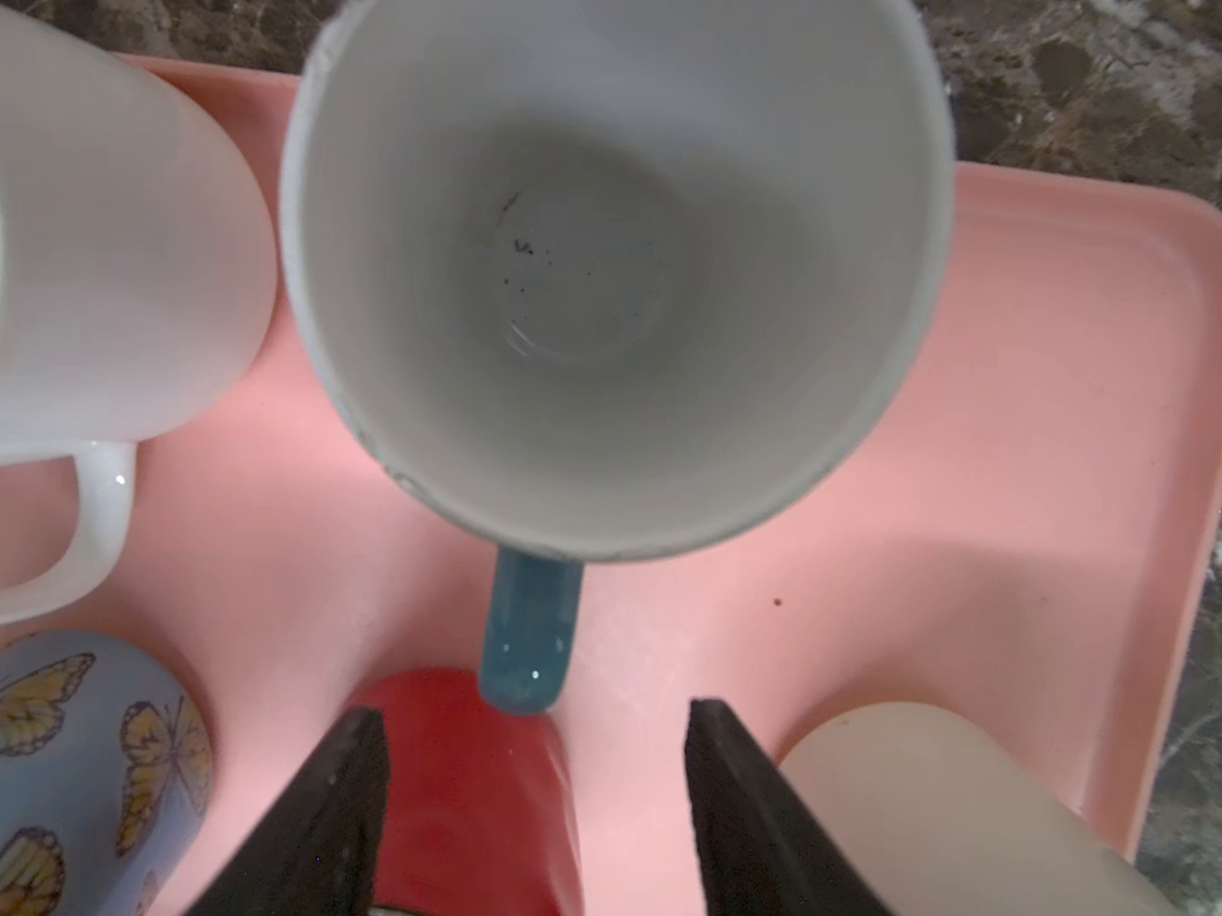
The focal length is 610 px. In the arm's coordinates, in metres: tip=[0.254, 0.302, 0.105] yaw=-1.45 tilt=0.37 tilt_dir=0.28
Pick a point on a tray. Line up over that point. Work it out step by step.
Tray: at (983, 574)
Where the gripper would land: (532, 718)
Error right in the picture ≈ 0.132 m
Error up in the picture ≈ -0.009 m (measured parallel to the ground, though from here the point appears above the landing spot)
Picture right, in the arm's axes = (cos(yaw), sin(yaw)) = (cos(-1.45), sin(-1.45)) = (0.121, -0.993)
Picture up, in the arm's axes = (-sin(yaw), cos(yaw)) = (0.993, 0.121)
Move = error right · picture right + error up · picture up = 0.132 · (0.121, -0.993) + (-0.009) · (0.993, 0.121) = (0.007, -0.132) m
Goal = tip + move = (0.254, 0.302) + (0.007, -0.132) = (0.261, 0.170) m
Length of the move = √(0.007² + (-0.132)²) = 0.132 m
Lined up to begin with (within 0.02 m)? 0.132 ≥ 0.02, so no
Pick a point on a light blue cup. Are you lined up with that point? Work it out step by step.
Light blue cup: at (10, 806)
Where the gripper would land: (532, 718)
Error right in the picture ≈ -0.115 m
Error up in the picture ≈ -0.038 m
Picture right, in the arm's axes = (cos(yaw), sin(yaw)) = (cos(-1.45), sin(-1.45)) = (0.121, -0.993)
Picture up, in the arm's axes = (-sin(yaw), cos(yaw)) = (0.993, 0.121)
Move = error right · picture right + error up · picture up = -0.115 · (0.121, -0.993) + (-0.038) · (0.993, 0.121) = (-0.052, 0.110) m
Goal = tip + move = (0.254, 0.302) + (-0.052, 0.110) = (0.202, 0.412) m
Length of the move = √((-0.052)² + 0.110²) = 0.122 m
Lined up (within 0.02 m)? 0.122 ≥ 0.02, so no
